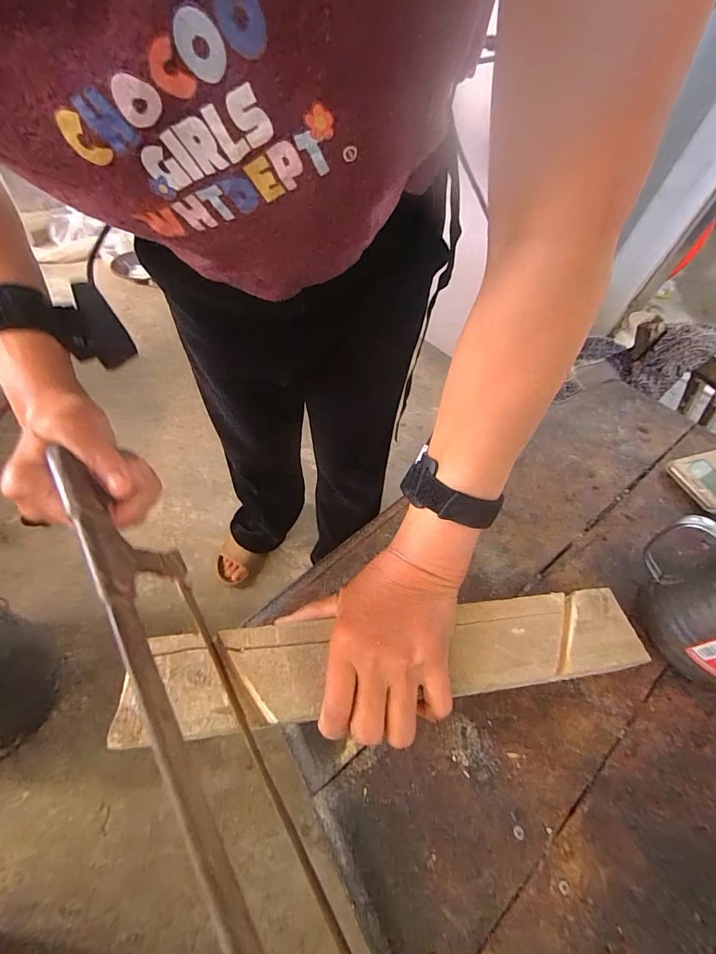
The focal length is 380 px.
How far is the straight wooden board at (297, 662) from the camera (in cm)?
27.4
